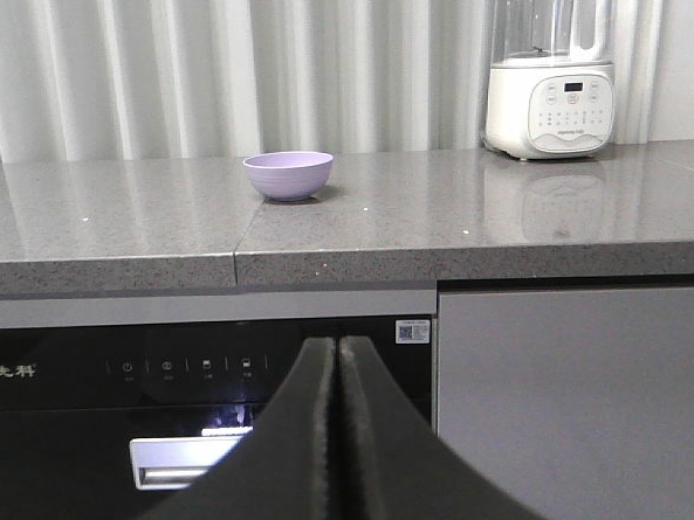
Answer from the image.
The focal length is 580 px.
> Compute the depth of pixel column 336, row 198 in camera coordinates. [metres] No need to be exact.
about 0.85 metres
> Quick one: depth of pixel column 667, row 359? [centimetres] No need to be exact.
about 68 centimetres
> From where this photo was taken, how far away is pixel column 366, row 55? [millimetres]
about 1166 millimetres
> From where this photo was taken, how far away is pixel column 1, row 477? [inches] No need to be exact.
about 30 inches
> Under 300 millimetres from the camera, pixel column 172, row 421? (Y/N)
N
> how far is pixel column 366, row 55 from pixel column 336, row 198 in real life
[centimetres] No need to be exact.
about 46 centimetres
